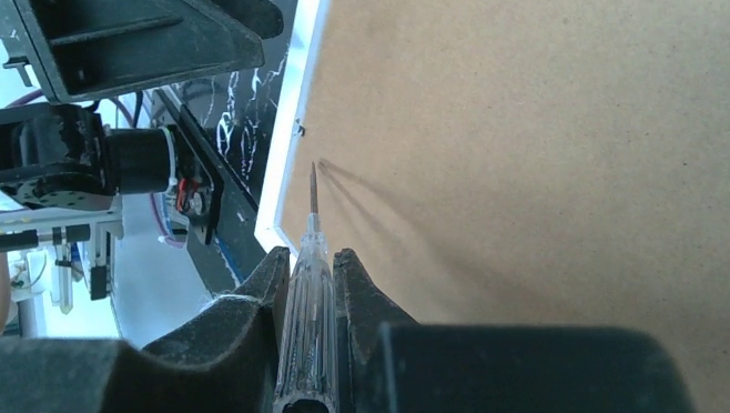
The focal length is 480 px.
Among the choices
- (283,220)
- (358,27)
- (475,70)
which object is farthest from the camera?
(283,220)

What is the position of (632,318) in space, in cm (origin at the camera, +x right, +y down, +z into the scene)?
(6.4, 2.7, 11.9)

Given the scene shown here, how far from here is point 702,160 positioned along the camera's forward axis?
10.4 cm

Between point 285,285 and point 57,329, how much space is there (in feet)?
5.18

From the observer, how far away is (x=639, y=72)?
112 millimetres

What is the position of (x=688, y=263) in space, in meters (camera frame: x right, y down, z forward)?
(0.070, 0.012, 0.108)

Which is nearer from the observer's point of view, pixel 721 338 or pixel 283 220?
pixel 721 338

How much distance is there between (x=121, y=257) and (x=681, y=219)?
856mm

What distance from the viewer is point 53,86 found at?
0.18 meters

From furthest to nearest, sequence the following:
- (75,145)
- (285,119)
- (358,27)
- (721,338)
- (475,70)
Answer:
1. (75,145)
2. (285,119)
3. (358,27)
4. (475,70)
5. (721,338)

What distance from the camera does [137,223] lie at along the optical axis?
66.7 centimetres

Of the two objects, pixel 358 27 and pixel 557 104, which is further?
pixel 358 27

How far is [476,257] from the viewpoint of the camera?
0.510 feet

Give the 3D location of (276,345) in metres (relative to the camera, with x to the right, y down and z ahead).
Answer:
(-0.019, 0.030, 0.104)

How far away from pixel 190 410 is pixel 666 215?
107 mm

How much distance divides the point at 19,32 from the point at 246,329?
0.536 feet

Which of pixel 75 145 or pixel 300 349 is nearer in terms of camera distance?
pixel 300 349

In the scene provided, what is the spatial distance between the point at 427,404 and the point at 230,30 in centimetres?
18.7

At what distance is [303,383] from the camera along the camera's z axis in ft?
0.33

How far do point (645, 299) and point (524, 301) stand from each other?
0.110 ft

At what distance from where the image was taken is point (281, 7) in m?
0.28

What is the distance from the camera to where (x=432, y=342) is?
0.03 meters

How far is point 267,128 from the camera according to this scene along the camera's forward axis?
0.31 m
